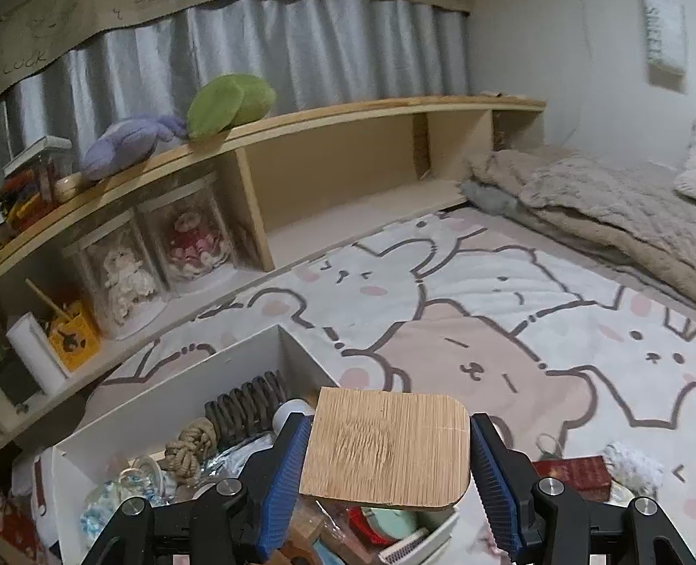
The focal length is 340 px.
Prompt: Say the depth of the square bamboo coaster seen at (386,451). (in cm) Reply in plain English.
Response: 10.2 cm.

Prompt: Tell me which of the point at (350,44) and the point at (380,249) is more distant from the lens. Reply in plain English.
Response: It's the point at (350,44).

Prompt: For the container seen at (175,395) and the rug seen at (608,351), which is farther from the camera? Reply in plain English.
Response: I think the rug.

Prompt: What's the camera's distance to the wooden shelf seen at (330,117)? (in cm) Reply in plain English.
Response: It's about 60.7 cm away.

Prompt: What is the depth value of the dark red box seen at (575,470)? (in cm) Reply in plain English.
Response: The depth is 23.3 cm.

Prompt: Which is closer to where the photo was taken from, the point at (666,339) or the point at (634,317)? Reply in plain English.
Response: The point at (666,339) sits closer.

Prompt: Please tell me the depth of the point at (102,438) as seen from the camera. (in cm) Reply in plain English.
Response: Approximately 27.0 cm.

